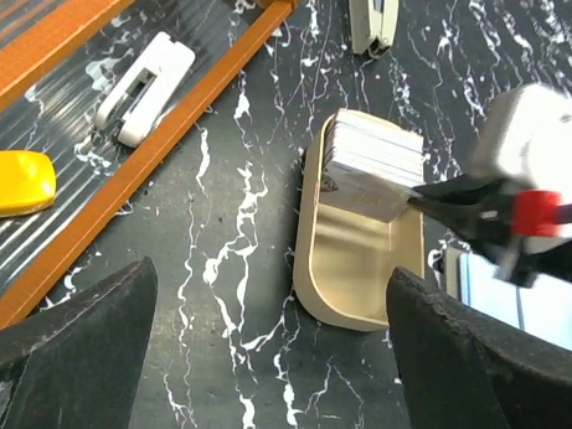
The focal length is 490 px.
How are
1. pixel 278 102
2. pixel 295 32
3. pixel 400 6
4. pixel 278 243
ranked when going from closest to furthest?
pixel 278 243
pixel 278 102
pixel 295 32
pixel 400 6

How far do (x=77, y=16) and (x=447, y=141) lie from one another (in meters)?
0.404

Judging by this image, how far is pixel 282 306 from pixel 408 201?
12.8 centimetres

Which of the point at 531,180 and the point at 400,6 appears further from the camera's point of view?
the point at 400,6

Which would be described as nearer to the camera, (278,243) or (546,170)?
(546,170)

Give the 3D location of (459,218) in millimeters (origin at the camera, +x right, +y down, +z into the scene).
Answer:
(105, 3, 297)

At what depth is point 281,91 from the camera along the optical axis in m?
0.474

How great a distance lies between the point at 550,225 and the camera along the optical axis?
0.198 m

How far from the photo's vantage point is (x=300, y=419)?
36.0 cm

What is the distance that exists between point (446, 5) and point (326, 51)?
21.8 cm

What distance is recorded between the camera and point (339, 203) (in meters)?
0.432

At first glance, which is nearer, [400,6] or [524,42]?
[400,6]

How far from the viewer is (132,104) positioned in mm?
377

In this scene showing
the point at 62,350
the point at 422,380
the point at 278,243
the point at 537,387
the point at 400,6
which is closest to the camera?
the point at 537,387

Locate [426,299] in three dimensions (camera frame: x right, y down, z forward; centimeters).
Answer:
(3.2, 2.0, 11.3)

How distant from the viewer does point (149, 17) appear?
1.474ft

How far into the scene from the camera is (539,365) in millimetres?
75

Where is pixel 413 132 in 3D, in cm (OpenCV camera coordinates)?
(13.5, -8.7, 51.7)

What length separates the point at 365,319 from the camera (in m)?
0.370

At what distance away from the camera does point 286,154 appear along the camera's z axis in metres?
0.447

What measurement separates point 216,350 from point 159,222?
0.107 m

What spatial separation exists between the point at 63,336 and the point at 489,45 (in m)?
0.664

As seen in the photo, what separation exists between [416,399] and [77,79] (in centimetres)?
38.1
